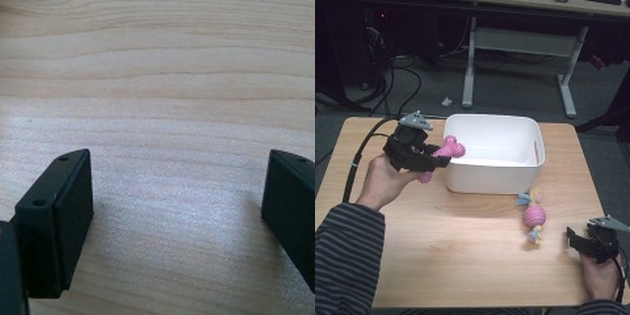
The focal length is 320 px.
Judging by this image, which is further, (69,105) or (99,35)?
(99,35)

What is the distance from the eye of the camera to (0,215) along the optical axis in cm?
10.5

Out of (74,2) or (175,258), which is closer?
(175,258)

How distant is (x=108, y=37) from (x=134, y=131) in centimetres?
5.5

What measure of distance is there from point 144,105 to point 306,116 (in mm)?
63

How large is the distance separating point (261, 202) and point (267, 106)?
0.041 metres

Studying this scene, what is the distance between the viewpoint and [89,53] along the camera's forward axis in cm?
14.2

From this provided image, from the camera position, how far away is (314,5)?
0.525 feet

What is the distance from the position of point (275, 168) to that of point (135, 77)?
0.245ft

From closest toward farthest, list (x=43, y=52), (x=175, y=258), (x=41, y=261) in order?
(x=41, y=261), (x=175, y=258), (x=43, y=52)

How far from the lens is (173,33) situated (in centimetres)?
14.9

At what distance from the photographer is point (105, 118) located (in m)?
0.124

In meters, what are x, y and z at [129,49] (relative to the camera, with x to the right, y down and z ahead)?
(-0.013, -0.049, 0.144)

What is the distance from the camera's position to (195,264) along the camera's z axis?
3.83 inches

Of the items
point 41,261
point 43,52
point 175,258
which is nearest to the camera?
point 41,261

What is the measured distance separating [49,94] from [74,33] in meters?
0.038

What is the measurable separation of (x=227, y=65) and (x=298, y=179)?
3.06 inches

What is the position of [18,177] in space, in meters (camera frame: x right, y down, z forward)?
(-0.049, 0.007, 0.111)

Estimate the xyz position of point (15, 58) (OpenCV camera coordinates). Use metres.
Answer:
(-0.063, -0.044, 0.141)

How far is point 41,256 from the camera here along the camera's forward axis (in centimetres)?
6.3

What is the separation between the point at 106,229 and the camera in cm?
10.2

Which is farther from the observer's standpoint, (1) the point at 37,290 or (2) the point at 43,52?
(2) the point at 43,52

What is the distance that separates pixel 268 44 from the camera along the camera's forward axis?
14.5 cm
